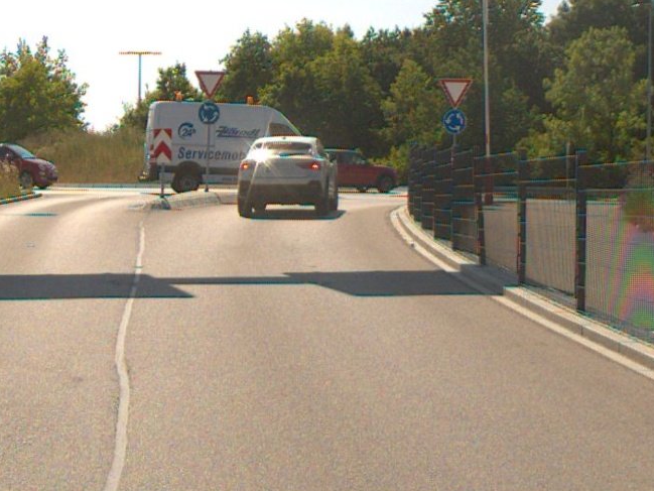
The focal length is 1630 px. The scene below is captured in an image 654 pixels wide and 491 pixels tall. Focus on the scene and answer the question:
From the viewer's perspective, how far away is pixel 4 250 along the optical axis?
22.6 meters

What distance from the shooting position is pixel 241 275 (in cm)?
1886

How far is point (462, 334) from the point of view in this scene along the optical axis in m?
13.4

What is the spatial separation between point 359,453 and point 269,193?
80.0 ft

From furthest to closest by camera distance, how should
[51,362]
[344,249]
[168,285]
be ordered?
[344,249] → [168,285] → [51,362]

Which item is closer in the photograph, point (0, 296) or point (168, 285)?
point (0, 296)

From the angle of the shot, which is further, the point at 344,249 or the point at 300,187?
the point at 300,187

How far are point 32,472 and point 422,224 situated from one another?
20114 millimetres

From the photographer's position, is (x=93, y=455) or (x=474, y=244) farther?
(x=474, y=244)

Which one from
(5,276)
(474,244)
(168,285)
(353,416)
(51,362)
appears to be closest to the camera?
(353,416)

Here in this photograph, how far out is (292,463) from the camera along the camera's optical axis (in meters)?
8.01

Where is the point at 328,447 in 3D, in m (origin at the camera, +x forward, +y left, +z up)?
(8.42, 0.00, -0.98)

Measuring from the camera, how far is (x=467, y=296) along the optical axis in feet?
53.3

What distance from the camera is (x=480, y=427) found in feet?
29.8

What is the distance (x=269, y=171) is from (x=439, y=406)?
2279 centimetres

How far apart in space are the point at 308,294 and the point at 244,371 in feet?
17.3

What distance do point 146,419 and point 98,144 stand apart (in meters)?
61.0

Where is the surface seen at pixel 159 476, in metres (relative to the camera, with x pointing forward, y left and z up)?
(7.63, 0.78, -1.03)

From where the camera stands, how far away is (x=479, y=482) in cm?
782

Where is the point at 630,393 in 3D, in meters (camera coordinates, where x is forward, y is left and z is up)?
(10.31, -1.85, -0.86)

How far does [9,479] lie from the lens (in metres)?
7.57

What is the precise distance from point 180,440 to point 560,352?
4448 millimetres

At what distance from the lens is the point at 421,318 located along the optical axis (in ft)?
47.6
